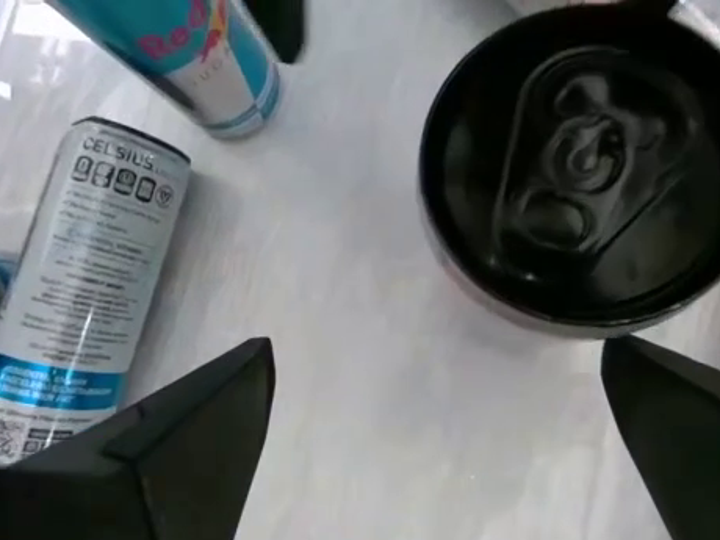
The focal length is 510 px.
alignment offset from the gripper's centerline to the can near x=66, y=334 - 5.7 inches left; 1.5 inches down
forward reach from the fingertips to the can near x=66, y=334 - 3.6 inches
